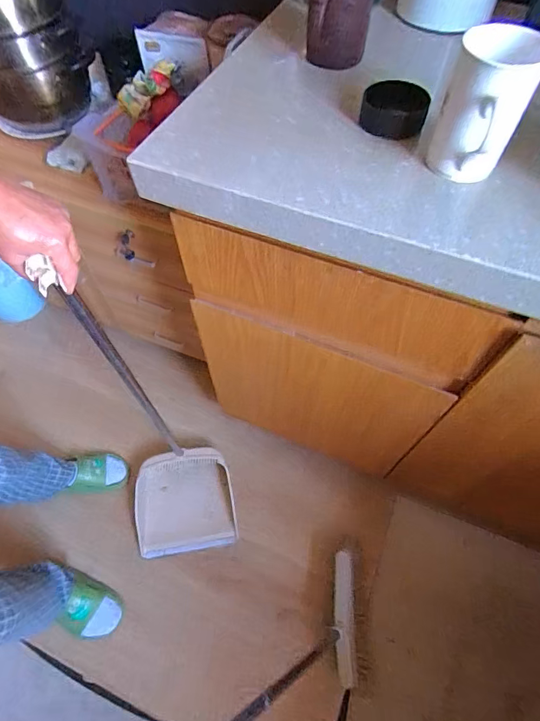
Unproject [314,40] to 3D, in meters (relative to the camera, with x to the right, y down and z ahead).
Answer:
(0.059, -0.424, 0.535)

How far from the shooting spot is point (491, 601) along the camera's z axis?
927mm

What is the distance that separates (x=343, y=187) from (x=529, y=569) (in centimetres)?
99.6

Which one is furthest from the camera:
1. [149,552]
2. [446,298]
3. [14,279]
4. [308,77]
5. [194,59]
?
[14,279]

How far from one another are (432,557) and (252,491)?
0.479 m

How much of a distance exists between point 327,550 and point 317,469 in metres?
0.195

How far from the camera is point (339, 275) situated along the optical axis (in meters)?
0.487

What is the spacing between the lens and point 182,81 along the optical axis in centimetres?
74.4

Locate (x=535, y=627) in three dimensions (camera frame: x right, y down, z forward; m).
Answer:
(0.594, 0.597, 0.882)

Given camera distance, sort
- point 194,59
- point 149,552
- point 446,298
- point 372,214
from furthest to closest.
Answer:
1. point 149,552
2. point 194,59
3. point 446,298
4. point 372,214

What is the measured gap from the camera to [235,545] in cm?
98.0

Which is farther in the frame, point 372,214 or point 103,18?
point 103,18

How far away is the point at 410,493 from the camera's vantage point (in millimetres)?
1021

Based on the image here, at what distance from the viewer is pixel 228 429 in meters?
1.129

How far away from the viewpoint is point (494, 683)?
842 mm

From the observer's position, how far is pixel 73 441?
1.149 m

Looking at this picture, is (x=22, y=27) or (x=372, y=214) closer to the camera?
(x=372, y=214)

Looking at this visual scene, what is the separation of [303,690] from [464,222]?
0.942 metres

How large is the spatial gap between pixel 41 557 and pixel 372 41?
1.225m

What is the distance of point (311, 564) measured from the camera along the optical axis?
943 mm

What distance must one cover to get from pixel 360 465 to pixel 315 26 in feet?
2.886

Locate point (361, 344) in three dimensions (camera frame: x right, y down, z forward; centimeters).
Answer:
(13.4, -2.3, 58.6)
